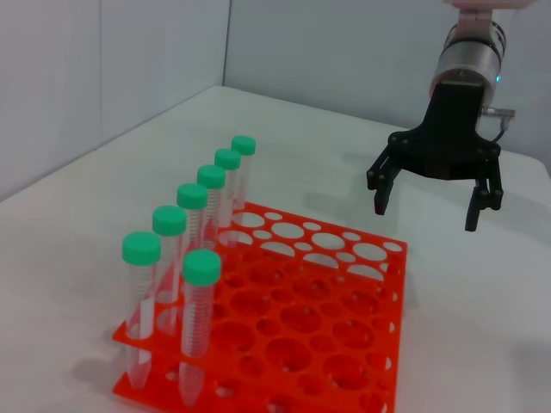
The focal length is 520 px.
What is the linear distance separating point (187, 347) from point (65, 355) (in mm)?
110

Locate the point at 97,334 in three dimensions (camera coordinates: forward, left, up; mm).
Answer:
(388, 126, -92)

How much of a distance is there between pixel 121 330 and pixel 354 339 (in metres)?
0.151

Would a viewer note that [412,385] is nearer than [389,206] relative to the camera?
Yes

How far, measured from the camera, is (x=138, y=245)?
28.6 centimetres

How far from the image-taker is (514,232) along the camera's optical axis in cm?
63.8

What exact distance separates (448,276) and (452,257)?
40 mm

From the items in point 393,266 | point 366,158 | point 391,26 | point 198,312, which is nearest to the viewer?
point 198,312

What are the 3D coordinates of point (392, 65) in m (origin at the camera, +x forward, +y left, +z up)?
(0.899, -0.209, 0.244)

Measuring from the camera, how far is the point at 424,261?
1.801 feet

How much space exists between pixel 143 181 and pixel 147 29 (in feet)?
0.735

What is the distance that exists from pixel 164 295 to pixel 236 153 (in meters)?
0.130

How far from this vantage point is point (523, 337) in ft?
1.522

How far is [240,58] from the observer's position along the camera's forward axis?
95.0 centimetres

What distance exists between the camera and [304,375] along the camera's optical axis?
311 millimetres

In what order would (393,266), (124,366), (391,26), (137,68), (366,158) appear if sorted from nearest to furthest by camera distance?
(124,366), (393,266), (137,68), (366,158), (391,26)

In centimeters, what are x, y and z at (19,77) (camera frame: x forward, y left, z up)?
(50.3, 23.8, 12.5)

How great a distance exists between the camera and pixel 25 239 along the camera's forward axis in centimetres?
47.3

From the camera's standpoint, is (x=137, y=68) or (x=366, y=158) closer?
(x=137, y=68)

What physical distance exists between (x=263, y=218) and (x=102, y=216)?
172 millimetres

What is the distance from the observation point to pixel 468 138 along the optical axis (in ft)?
1.535

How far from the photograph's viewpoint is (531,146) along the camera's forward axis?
2.957 feet
